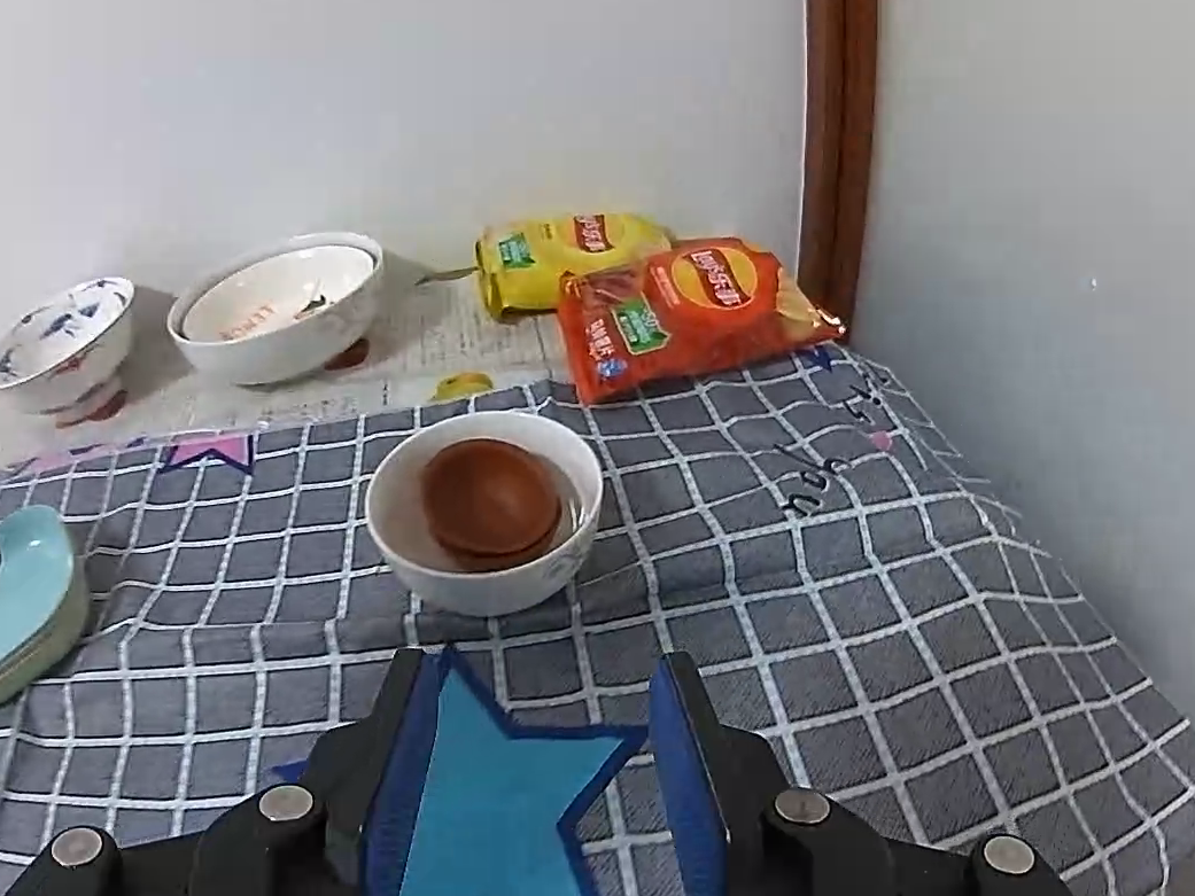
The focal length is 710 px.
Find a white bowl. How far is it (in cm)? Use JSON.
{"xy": [396, 514], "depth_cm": 36.8}
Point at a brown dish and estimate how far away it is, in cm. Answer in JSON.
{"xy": [491, 499], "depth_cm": 37.0}
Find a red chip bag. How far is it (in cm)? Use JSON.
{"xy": [708, 302], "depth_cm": 48.0}
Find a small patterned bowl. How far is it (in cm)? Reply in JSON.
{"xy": [52, 386], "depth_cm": 50.1}
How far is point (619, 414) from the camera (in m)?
0.48
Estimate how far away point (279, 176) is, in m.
0.59
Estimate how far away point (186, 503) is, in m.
0.46
